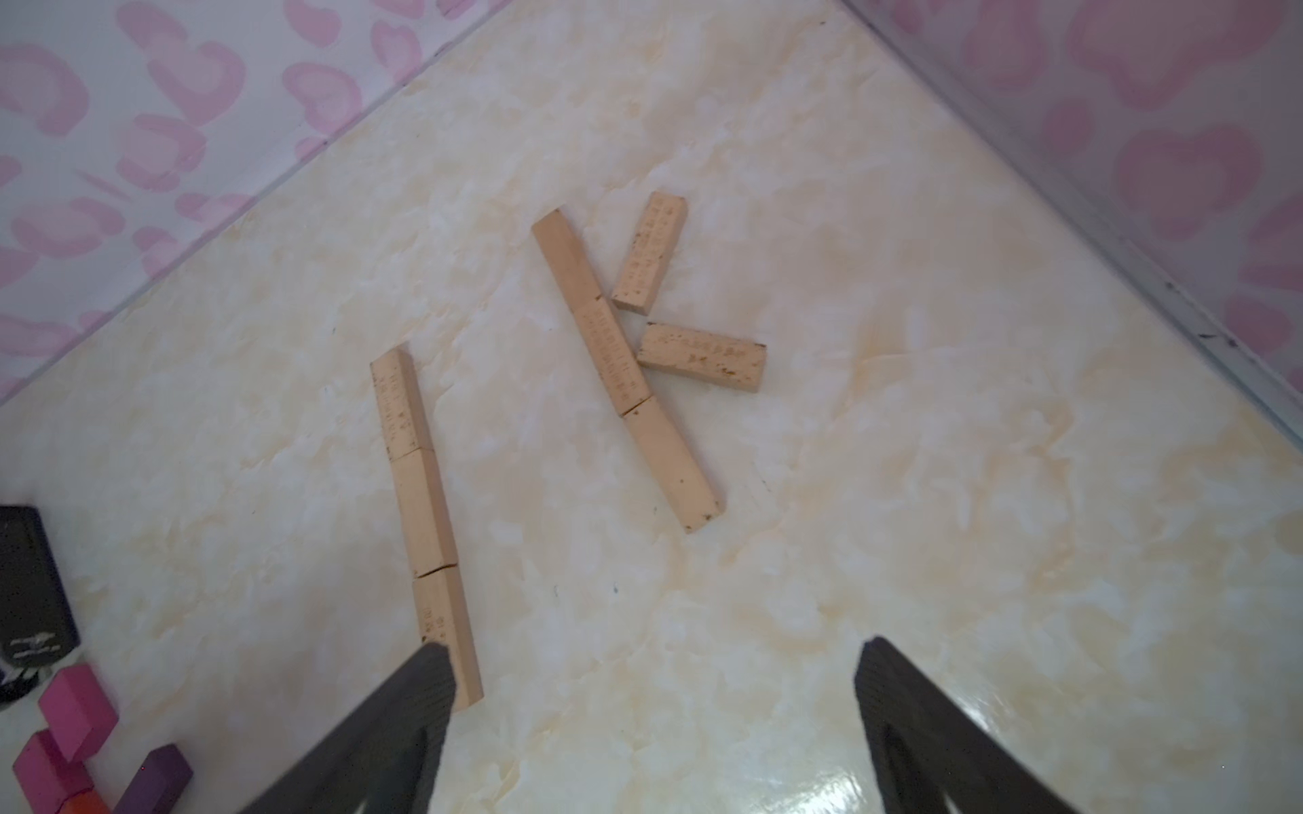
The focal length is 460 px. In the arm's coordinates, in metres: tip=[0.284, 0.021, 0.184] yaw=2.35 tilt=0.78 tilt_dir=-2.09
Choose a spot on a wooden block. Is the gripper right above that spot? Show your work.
Wooden block: at (667, 207)
Going straight down, the gripper lands at: (730, 595)
Offset right in the picture ≈ -0.028 m
Offset up in the picture ≈ 0.226 m
Picture right, in the arm's axes = (cos(yaw), sin(yaw)) = (cos(2.35), sin(2.35)) = (-0.703, 0.711)
Picture up, in the arm's axes = (-sin(yaw), cos(yaw)) = (-0.711, -0.703)
Move = offset right × picture right + offset up × picture up = -0.028 × (-0.703, 0.711) + 0.226 × (-0.711, -0.703) = (-0.141, -0.179) m
New position = tip + move = (0.284, 0.021) + (-0.141, -0.179) = (0.143, -0.158) m
Distance to move = √((-0.141)² + (-0.179)²) = 0.228 m
Lined up (within 0.02 m)? 0.228 ≥ 0.02, so no
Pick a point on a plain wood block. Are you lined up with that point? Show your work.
Plain wood block: at (694, 501)
Going straight down, the gripper lands at: (730, 595)
Offset right in the picture ≈ -0.017 m
Offset up in the picture ≈ 0.047 m
Picture right, in the arm's axes = (cos(yaw), sin(yaw)) = (cos(2.35), sin(2.35)) = (-0.703, 0.711)
Picture up, in the arm's axes = (-sin(yaw), cos(yaw)) = (-0.711, -0.703)
Move = offset right × picture right + offset up × picture up = -0.017 × (-0.703, 0.711) + 0.047 × (-0.711, -0.703) = (-0.021, -0.045) m
New position = tip + move = (0.284, 0.021) + (-0.021, -0.045) = (0.263, -0.024) m
Distance to move = √((-0.021)² + (-0.045)²) = 0.050 m
Lined up (within 0.02 m)? 0.050 ≥ 0.02, so no
